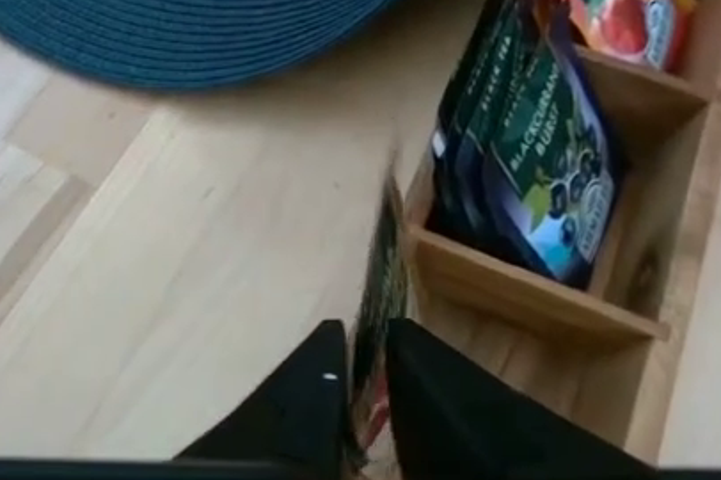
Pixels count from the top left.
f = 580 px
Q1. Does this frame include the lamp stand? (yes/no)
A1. no

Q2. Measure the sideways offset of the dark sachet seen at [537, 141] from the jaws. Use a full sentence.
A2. The side-to-side move that centers the gripper on the dark sachet seen at [537, 141] is 5.9 centimetres right.

